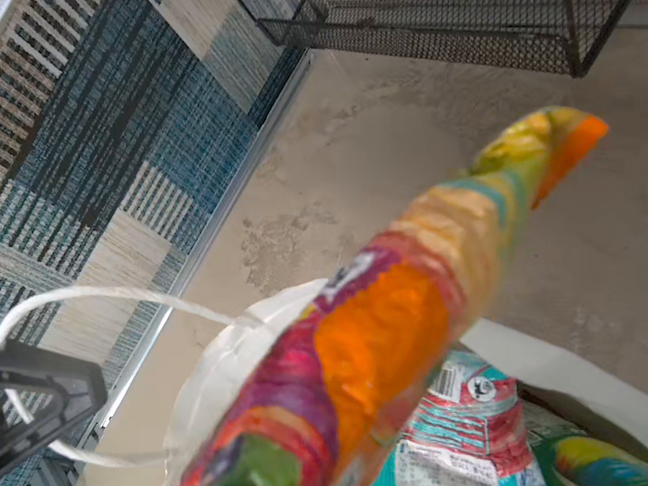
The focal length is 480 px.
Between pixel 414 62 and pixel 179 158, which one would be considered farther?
pixel 179 158

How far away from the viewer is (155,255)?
669 mm

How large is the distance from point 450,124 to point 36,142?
1.463 feet

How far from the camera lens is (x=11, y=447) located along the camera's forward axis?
14.5cm

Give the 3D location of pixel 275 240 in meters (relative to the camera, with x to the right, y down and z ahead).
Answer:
(-0.062, -0.001, 0.586)

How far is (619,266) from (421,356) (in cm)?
39.6

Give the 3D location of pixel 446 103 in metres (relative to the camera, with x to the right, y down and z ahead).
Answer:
(0.114, -0.129, 0.559)

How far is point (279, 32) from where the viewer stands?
1.907ft

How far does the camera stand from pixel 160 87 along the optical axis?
608 millimetres

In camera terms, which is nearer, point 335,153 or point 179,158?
point 335,153

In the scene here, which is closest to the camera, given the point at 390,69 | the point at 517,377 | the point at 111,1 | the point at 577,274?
the point at 517,377

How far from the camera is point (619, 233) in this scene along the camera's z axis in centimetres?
43.3

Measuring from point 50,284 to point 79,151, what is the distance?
165 mm

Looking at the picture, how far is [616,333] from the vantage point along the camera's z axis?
0.402 metres

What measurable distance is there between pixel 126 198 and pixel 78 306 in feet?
0.505

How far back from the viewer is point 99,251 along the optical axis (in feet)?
1.967

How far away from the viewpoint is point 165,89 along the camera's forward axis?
613mm

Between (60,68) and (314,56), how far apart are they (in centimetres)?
33.6

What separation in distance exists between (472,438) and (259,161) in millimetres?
484

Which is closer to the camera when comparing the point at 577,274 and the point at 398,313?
the point at 398,313

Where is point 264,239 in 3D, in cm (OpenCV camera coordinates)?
(-7.6, -0.3, 59.4)

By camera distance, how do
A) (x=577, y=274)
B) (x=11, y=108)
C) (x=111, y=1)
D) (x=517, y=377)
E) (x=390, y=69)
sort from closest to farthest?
(x=517, y=377) < (x=577, y=274) < (x=11, y=108) < (x=111, y=1) < (x=390, y=69)

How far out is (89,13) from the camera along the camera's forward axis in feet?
1.699
